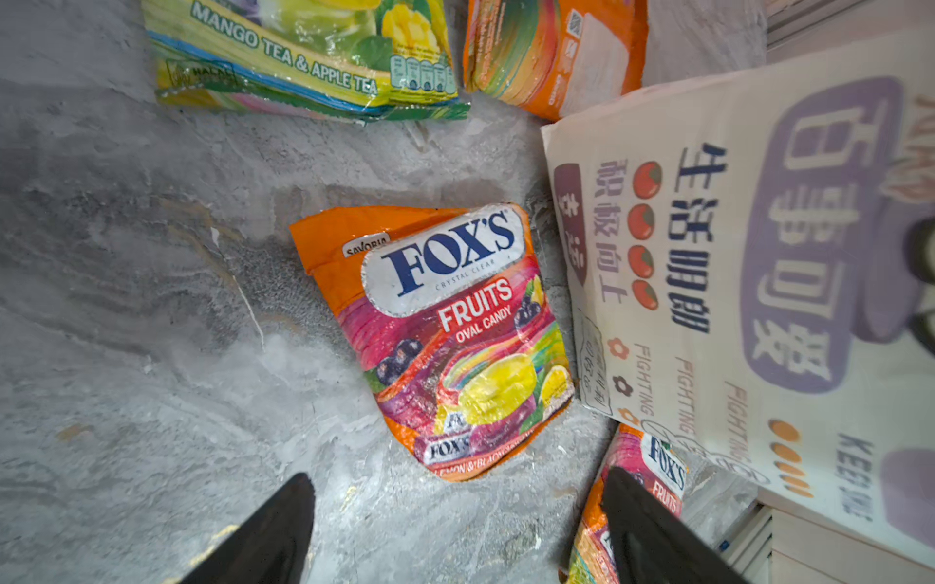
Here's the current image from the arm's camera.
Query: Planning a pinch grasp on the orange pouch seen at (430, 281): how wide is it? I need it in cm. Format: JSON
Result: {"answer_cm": 10.9}
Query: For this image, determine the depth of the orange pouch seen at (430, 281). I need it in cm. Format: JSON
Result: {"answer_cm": 15.6}
